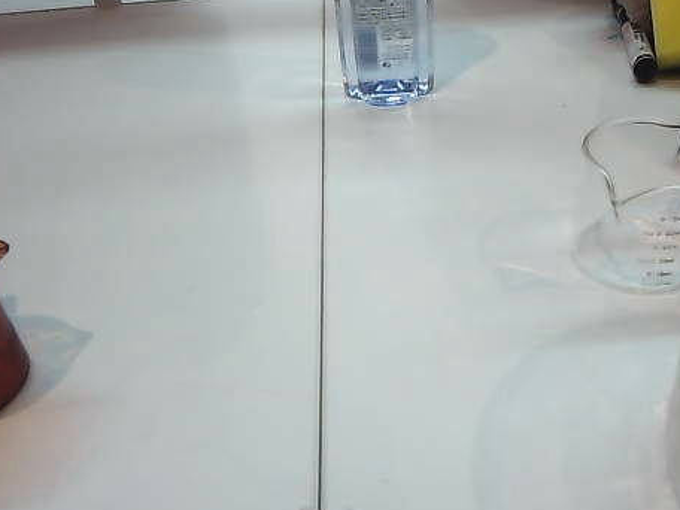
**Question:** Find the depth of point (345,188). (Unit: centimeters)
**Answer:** About 37 centimeters

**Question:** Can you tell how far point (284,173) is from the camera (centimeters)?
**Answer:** About 39 centimeters

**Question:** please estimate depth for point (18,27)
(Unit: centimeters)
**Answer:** About 63 centimeters

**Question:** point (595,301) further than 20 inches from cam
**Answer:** No

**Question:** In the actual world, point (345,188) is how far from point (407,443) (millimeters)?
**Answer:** About 173 millimeters

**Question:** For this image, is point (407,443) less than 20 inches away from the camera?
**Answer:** Yes

